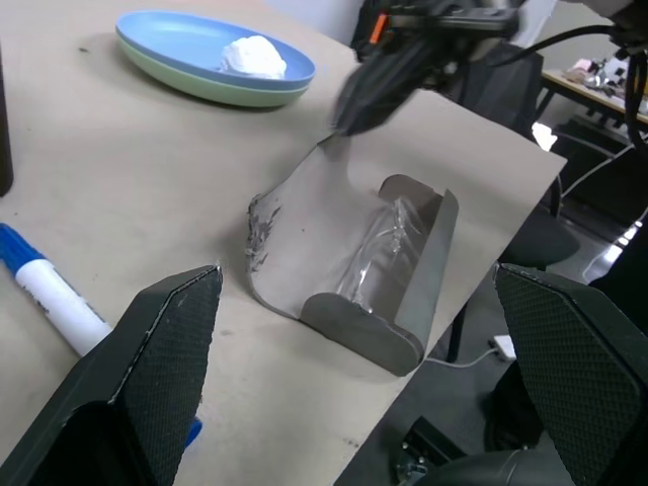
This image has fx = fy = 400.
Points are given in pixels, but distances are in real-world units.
direct distance point (229, 354)–point (342, 246): 87 mm
direct distance point (407, 36)–point (304, 262): 136 mm
direct distance point (178, 421)–point (389, 55): 207 mm
depth to point (229, 354): 142 mm
viewer distance to point (342, 246): 207 mm
point (304, 262) distance from viewpoint: 189 mm
